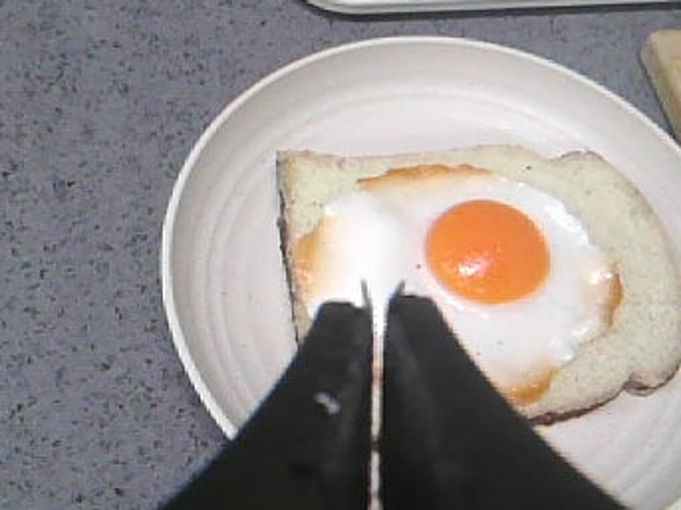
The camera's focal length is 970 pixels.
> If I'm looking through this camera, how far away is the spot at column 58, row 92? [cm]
37.6 cm.
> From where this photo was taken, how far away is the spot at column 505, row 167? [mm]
Maybe 352 mm.
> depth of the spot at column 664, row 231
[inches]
Approximately 13.9 in.
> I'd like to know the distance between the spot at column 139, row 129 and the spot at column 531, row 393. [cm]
Roughly 17.5 cm in a straight line.
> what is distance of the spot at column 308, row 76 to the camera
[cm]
Approximately 36.5 cm.
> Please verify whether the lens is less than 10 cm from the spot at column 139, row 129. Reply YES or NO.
NO
